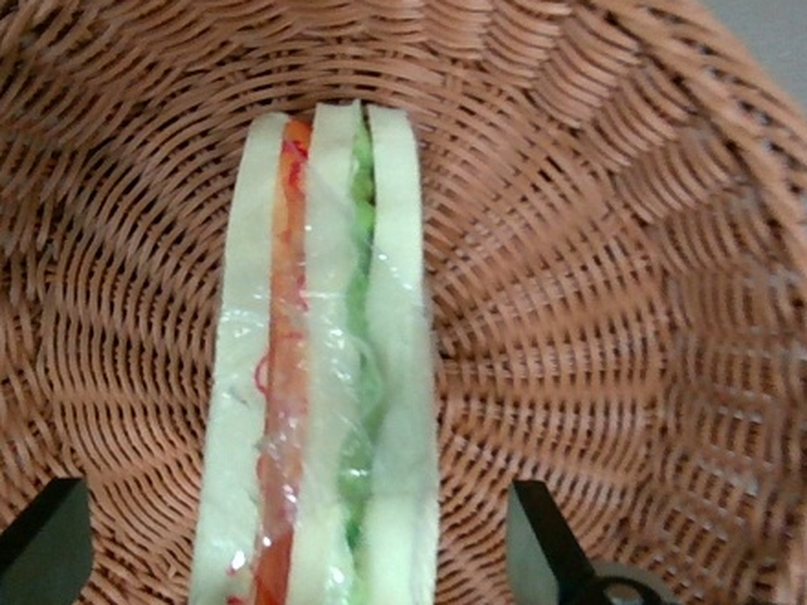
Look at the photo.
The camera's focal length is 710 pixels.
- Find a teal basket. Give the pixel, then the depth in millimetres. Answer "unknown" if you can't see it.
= unknown
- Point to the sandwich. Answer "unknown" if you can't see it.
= (314, 418)
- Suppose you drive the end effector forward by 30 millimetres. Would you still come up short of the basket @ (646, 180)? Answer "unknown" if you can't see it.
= Yep.
